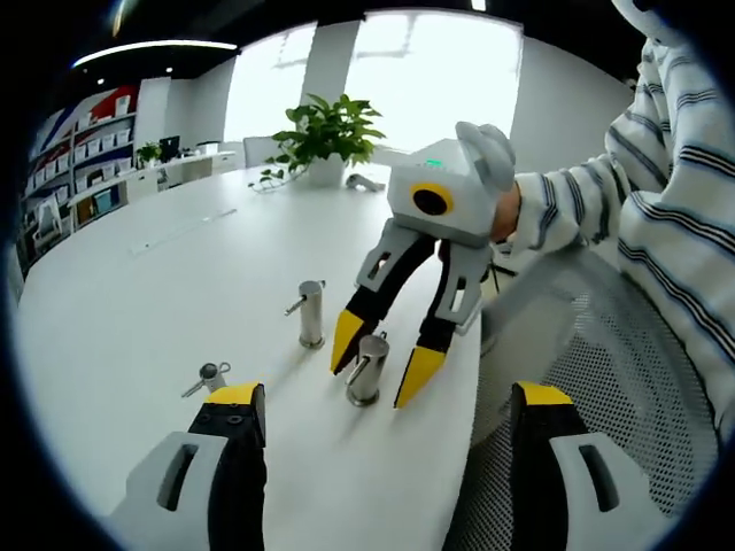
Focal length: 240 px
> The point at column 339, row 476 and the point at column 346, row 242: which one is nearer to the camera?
The nearer one is the point at column 339, row 476.
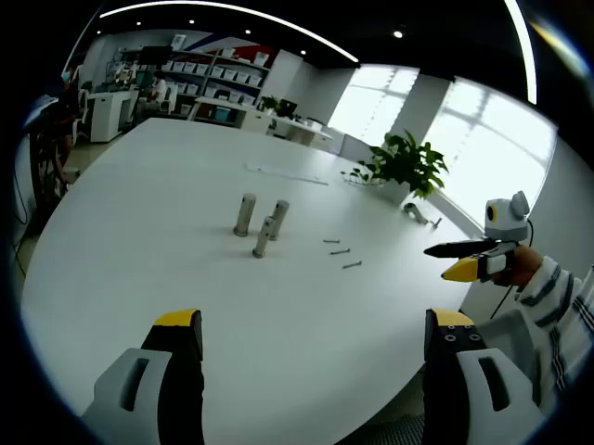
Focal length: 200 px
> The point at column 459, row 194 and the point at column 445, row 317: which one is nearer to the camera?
The nearer one is the point at column 445, row 317.
